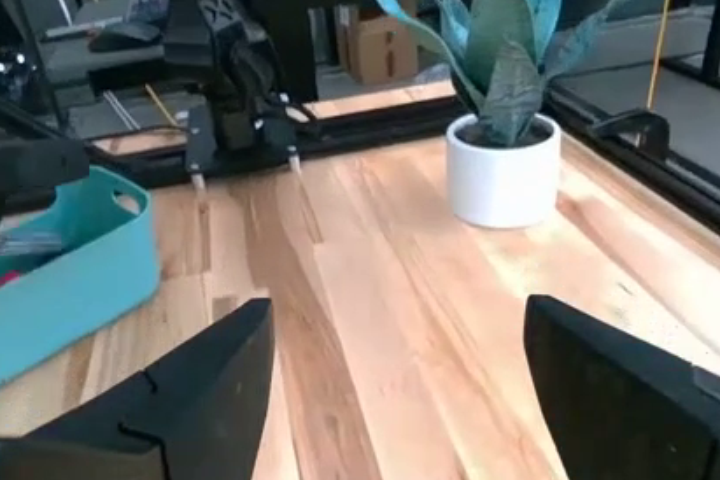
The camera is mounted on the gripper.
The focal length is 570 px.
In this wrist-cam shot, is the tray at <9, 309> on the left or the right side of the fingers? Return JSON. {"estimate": "left"}
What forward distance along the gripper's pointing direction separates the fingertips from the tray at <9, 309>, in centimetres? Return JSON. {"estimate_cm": 22.0}
